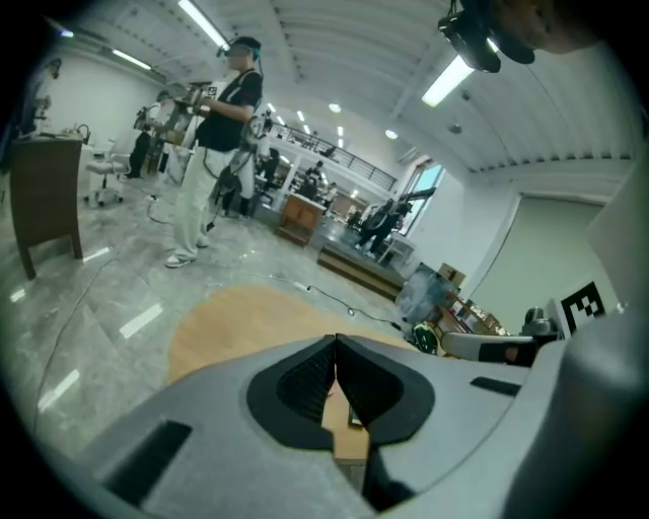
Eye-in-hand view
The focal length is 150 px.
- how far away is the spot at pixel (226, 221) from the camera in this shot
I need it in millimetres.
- 1983 mm.
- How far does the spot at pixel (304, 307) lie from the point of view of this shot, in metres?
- 0.581 m.
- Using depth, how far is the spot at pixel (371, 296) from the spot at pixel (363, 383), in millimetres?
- 2260 mm.
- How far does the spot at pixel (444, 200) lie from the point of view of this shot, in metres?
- 2.923 m.
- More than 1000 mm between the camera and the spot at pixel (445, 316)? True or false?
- True.
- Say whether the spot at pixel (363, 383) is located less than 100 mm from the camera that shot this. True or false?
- True.
